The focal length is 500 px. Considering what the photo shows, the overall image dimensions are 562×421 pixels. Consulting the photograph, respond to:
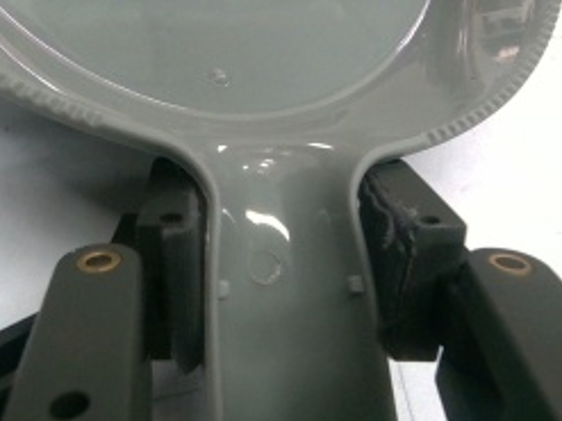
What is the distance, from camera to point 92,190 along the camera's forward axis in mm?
105

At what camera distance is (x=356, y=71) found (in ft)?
0.391

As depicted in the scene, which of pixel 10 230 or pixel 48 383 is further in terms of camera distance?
pixel 10 230

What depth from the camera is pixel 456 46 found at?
0.376 feet

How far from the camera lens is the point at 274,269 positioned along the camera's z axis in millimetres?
82

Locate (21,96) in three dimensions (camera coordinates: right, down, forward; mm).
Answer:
(-37, -16, 69)

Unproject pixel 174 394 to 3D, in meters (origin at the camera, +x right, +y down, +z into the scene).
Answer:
(-0.022, 0.037, 0.096)

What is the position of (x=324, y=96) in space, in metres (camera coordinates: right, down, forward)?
(0.009, -0.026, 0.114)

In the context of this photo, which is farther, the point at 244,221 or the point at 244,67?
the point at 244,67

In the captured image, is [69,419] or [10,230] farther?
[10,230]

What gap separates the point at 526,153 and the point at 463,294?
106mm

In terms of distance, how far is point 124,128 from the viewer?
0.248 feet

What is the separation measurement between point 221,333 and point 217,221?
0.059 feet

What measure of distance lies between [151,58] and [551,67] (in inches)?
5.58

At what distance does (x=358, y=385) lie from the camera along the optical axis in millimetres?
76

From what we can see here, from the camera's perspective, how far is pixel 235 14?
11.4cm

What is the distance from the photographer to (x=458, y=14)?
4.72 inches

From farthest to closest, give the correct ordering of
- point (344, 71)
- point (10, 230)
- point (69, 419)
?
point (344, 71), point (10, 230), point (69, 419)

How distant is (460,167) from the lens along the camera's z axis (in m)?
0.148

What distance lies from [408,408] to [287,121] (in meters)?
0.074

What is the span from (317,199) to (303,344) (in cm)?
2.5

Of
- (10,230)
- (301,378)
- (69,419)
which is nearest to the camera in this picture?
(69,419)

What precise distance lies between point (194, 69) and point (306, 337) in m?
0.063
